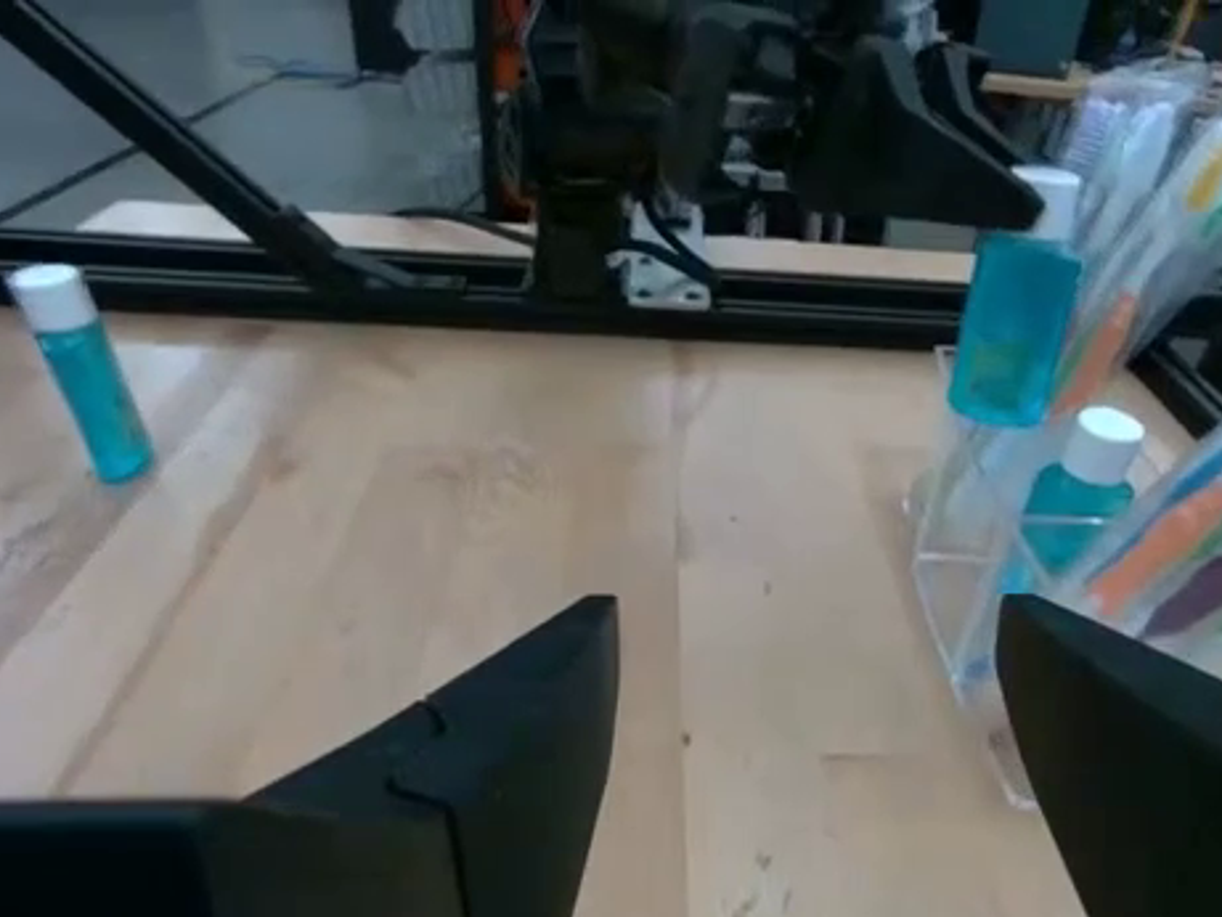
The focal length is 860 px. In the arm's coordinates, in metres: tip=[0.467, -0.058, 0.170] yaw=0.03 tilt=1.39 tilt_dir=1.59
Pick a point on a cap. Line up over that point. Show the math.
Cap: at (1106, 435)
Where the gripper would land: below the image
Gap right in the image: about 0.125 m
Gap up in the image: about 0.177 m
Image right, in the arm's axes = (cos(yaw), sin(yaw)) = (cos(0.03), sin(0.03)) = (1.000, 0.030)
Image up, in the arm's axes = (-sin(yaw), cos(yaw)) = (-0.030, 1.000)
Move = gap right * image right + gap up * image up = 0.125 * (1.000, 0.030) + 0.177 * (-0.030, 1.000) = (0.120, 0.181) m
New position = tip + move = (0.467, -0.058) + (0.120, 0.181) = (0.587, 0.123) m
Length of the move = sqrt(0.120^2 + 0.181^2) = 0.217 m
Already lined up (within 0.02 m)? 0.217 >= 0.02, so no
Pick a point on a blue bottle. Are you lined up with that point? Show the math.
Blue bottle: at (46, 287)
Where the gripper would land: below the image
Gap right in the image: about -0.272 m
Gap up in the image: about 0.236 m
Image right, in the arm's axes = (cos(yaw), sin(yaw)) = (cos(0.03), sin(0.03)) = (1.000, 0.030)
Image up, in the arm's axes = (-sin(yaw), cos(yaw)) = (-0.030, 1.000)
Move = gap right * image right + gap up * image up = -0.272 * (1.000, 0.030) + 0.236 * (-0.030, 1.000) = (-0.279, 0.228) m
New position = tip + move = (0.467, -0.058) + (-0.279, 0.228) = (0.188, 0.170) m
Length of the move = sqrt((-0.279)^2 + 0.228^2) = 0.360 m
Lined up (within 0.02 m)? 0.360 >= 0.02, so no
